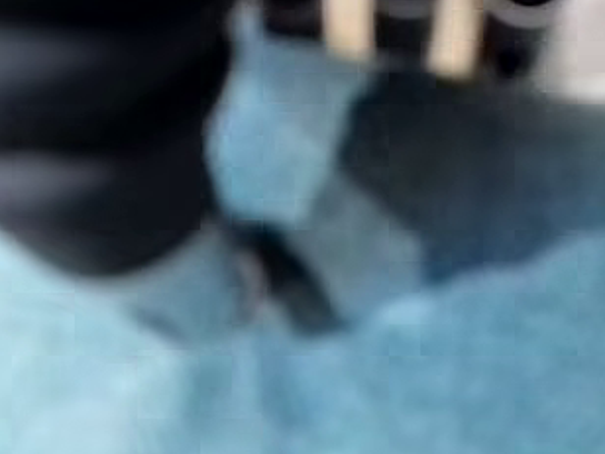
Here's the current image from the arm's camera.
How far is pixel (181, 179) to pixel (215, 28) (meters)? approx. 0.027 m
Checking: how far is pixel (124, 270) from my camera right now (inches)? approx. 3.9 in
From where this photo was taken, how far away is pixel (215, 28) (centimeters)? approx. 7.3 cm
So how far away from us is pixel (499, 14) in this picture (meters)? approx. 0.125 m
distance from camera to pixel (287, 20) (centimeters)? approx. 14.0 cm
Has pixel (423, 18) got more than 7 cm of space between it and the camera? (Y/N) Y
